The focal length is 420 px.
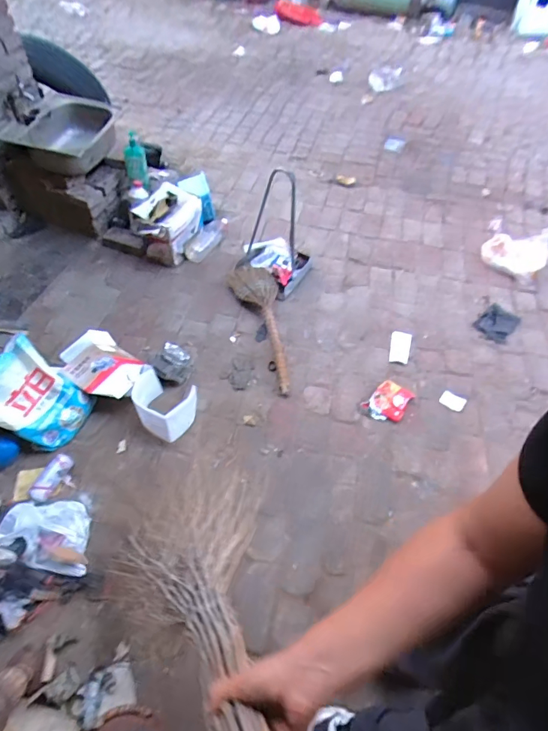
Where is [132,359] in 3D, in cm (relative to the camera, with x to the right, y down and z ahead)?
(-56.3, -2.3, 168.6)

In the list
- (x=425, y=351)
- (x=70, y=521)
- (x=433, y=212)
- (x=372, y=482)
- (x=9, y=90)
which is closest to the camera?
(x=70, y=521)

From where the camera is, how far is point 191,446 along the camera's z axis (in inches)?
60.78

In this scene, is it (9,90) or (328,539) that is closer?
(328,539)

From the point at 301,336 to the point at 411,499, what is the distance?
79.1cm

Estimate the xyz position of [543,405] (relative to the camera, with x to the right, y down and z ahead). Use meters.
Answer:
(1.063, 0.157, 1.675)

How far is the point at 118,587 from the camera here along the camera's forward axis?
113.4 cm

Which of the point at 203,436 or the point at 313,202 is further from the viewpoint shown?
the point at 313,202

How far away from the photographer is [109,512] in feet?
4.464

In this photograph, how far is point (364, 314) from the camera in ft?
6.426

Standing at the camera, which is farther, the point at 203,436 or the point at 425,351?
the point at 425,351

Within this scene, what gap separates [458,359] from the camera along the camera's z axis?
1806 millimetres

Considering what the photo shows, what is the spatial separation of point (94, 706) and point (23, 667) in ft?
0.727

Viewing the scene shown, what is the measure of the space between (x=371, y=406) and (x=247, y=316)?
0.697 metres

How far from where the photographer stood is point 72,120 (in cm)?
225.9

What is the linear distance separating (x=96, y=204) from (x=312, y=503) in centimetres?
177.9

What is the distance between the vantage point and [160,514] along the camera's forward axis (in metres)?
1.288

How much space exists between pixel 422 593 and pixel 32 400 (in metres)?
1.421

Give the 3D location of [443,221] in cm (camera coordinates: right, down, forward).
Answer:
(96.7, -82.0, 241.5)

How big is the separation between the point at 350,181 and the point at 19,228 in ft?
6.235

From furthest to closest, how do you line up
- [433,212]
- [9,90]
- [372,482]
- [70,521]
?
[433,212] → [9,90] → [372,482] → [70,521]

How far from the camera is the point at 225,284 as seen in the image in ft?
6.756

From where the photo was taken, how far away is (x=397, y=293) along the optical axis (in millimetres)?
2049
